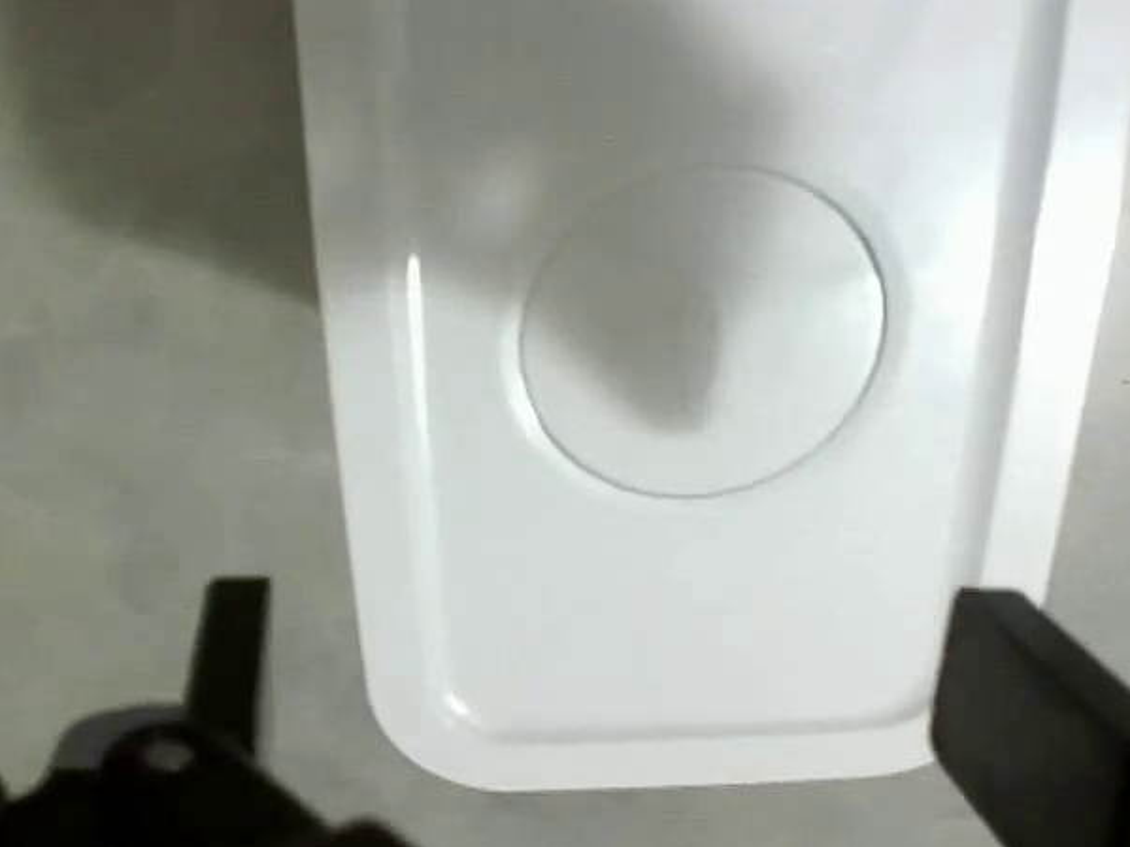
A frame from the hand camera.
In the real world, how wide is the button? Use centimetres. Leave out the unit. 5.1
Camera distance of the button? Use centimetres. Leave out the unit. 19.7
